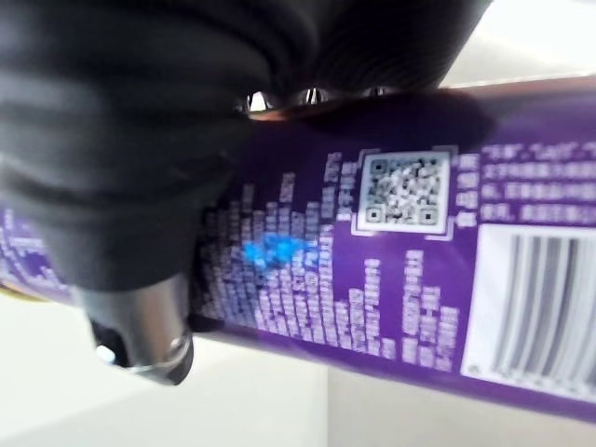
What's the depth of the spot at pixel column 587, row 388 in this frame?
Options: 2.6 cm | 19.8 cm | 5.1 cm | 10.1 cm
5.1 cm
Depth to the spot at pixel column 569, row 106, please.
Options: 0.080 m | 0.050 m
0.050 m
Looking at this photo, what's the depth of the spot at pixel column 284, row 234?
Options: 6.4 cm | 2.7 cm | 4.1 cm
6.4 cm
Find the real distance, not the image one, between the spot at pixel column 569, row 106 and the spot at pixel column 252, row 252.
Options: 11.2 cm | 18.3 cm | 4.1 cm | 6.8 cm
6.8 cm
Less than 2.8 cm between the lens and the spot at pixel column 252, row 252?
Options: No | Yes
No
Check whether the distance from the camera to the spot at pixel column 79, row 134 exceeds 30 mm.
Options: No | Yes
Yes
